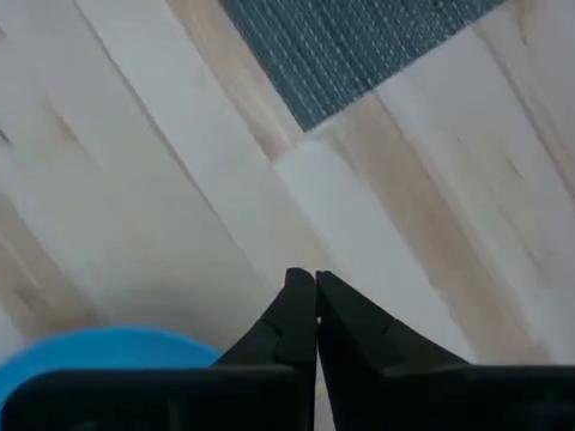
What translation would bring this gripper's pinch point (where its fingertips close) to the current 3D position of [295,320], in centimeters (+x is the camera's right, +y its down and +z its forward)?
(-0.6, 0.1, -3.5)

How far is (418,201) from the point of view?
0.808 feet

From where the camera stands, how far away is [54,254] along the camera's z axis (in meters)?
0.222

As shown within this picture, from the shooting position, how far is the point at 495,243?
0.253 m

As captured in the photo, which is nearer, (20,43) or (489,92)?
(20,43)

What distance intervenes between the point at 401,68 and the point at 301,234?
12.0cm

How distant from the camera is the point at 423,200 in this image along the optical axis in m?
0.247

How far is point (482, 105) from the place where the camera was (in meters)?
0.250

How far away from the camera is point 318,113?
238 millimetres

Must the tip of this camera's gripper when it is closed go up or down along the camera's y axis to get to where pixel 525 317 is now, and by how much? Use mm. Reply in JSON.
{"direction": "down", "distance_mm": 48}

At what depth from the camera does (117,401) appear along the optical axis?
3.5 cm

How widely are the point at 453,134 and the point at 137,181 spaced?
0.645 ft

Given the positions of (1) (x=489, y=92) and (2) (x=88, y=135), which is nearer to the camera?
(2) (x=88, y=135)

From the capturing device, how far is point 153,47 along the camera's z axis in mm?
226

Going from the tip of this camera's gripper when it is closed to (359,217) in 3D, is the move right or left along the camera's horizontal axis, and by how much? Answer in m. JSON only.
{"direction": "right", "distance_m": 0.037}

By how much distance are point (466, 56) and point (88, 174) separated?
9.55 inches

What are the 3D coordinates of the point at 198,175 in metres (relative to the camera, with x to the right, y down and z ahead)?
(-0.053, -0.024, 0.230)

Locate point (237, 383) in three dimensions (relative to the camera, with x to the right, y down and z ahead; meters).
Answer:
(-0.005, 0.015, 0.035)

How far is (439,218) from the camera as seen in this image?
0.248 meters

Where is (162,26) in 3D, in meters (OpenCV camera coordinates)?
(-0.074, -0.111, 0.226)

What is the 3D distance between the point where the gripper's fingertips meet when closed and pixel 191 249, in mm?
138

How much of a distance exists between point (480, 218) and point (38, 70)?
0.282 metres

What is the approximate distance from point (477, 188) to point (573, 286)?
94mm

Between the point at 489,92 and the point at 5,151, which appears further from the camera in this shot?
the point at 489,92

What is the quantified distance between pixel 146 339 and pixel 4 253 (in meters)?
0.100
